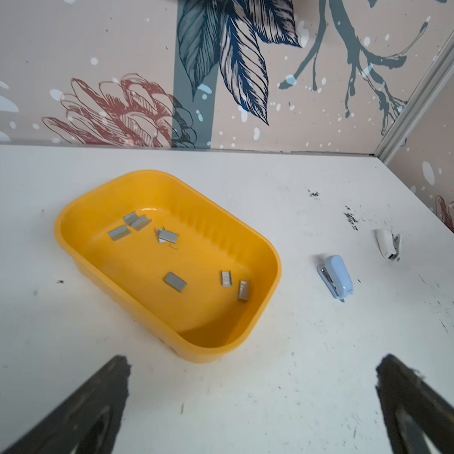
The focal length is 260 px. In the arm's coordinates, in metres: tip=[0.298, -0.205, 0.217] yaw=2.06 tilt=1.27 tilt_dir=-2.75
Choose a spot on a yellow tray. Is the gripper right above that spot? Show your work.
Yellow tray: at (201, 320)
Spot straight below the gripper: (184, 448)
Error right in the picture ≈ 0.001 m
Error up in the picture ≈ 0.112 m
Picture right, in the arm's axes = (cos(yaw), sin(yaw)) = (cos(2.06), sin(2.06)) = (-0.470, 0.883)
Picture up, in the arm's axes = (-sin(yaw), cos(yaw)) = (-0.883, -0.470)
Move = error right × picture right + error up × picture up = 0.001 × (-0.470, 0.883) + 0.112 × (-0.883, -0.470) = (-0.099, -0.052) m
Target = tip + move = (0.298, -0.205) + (-0.099, -0.052) = (0.199, -0.257) m
Length of the move = √((-0.099)² + (-0.052)²) = 0.112 m
Lined up (within 0.02 m)? 0.112 ≥ 0.02, so no
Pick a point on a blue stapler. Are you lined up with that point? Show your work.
Blue stapler: at (335, 275)
Spot straight below the gripper: (184, 448)
Error right in the picture ≈ 0.189 m
Error up in the picture ≈ 0.188 m
Picture right, in the arm's axes = (cos(yaw), sin(yaw)) = (cos(2.06), sin(2.06)) = (-0.470, 0.883)
Picture up, in the arm's axes = (-sin(yaw), cos(yaw)) = (-0.883, -0.470)
Move = error right × picture right + error up × picture up = 0.189 × (-0.470, 0.883) + 0.188 × (-0.883, -0.470) = (-0.255, 0.079) m
Target = tip + move = (0.298, -0.205) + (-0.255, 0.079) = (0.043, -0.126) m
Length of the move = √((-0.255)² + 0.079²) = 0.267 m
Lined up (within 0.02 m)? 0.267 ≥ 0.02, so no
